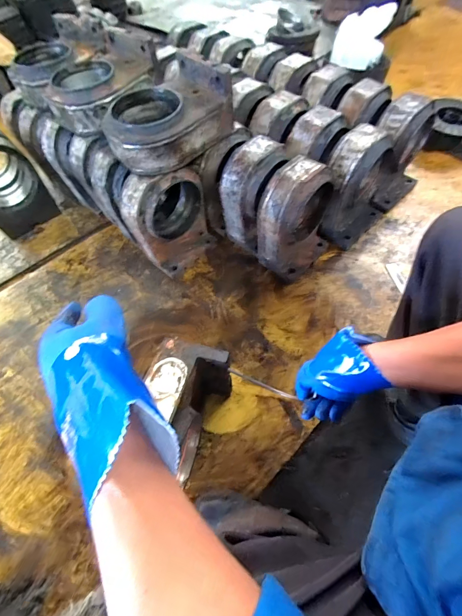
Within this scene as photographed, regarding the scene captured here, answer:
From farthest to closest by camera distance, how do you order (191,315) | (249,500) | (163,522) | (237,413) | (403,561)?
(191,315) → (237,413) → (249,500) → (403,561) → (163,522)

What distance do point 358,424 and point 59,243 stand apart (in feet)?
3.667

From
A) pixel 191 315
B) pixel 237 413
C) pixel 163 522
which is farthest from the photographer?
pixel 191 315

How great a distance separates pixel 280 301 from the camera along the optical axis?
2.978 feet

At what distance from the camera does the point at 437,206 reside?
1107 mm

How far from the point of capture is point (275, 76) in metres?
1.083

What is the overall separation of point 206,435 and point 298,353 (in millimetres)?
315

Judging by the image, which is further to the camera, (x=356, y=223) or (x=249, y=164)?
(x=356, y=223)

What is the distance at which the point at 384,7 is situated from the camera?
1.287 meters

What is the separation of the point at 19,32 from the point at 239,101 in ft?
5.167

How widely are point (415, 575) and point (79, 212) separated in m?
1.320

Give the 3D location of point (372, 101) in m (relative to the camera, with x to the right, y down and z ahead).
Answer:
(0.461, -0.673, 0.977)

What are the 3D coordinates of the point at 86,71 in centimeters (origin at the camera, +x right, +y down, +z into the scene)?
(-43.1, -70.3, 89.2)

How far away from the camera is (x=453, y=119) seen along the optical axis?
48.79 inches

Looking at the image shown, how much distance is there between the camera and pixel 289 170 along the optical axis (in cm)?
75.4

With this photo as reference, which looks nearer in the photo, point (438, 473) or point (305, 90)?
point (438, 473)

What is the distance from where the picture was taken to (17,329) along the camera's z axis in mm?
925

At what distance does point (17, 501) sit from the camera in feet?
2.272

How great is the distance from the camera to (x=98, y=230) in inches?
44.32

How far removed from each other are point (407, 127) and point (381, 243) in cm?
34.8

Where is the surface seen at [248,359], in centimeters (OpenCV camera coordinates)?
(4.7, 13.7, 82.8)

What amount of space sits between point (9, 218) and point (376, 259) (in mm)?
1267

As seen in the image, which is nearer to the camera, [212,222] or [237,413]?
[237,413]
